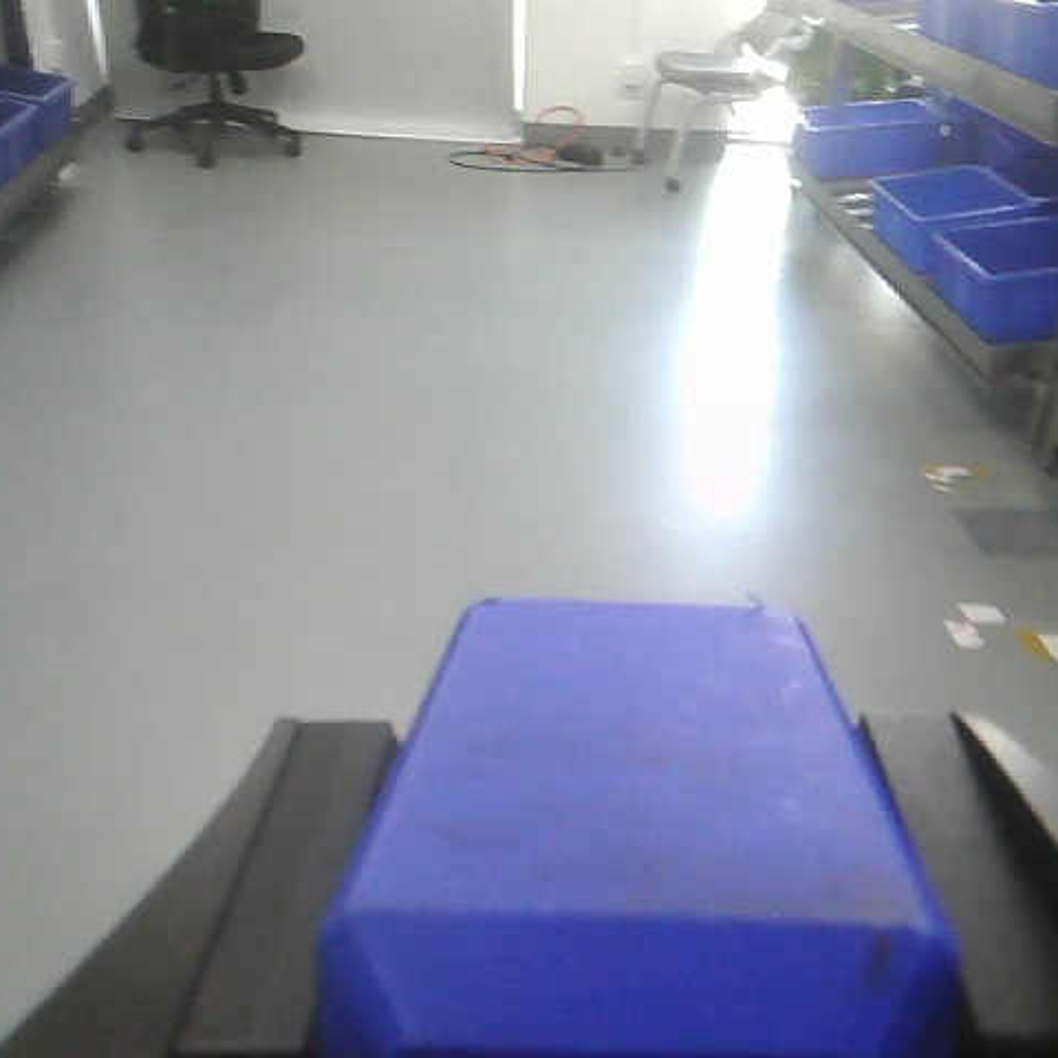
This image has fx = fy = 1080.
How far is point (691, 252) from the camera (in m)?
3.495
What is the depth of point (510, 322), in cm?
287.3
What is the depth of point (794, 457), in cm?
232.3
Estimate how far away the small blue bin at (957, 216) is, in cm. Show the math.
Actual size ≈ 41.5 cm
Edge pixels: (875, 230), (1032, 205)
Apparent size = √((1032 − 875)² + (230 − 205)²) = 159 px
Depth = focal length × actual size / apparent size = 1080 × 41.5 / 159 = 281.9 cm
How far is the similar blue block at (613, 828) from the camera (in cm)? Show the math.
Actual size ≈ 4.1 cm
Edge pixels: (369, 828), (902, 828)
Apparent size = 902 − 369 = 533 px
Depth = focal length × actual size / apparent size = 1080 × 4.1 / 533 = 8.3 cm
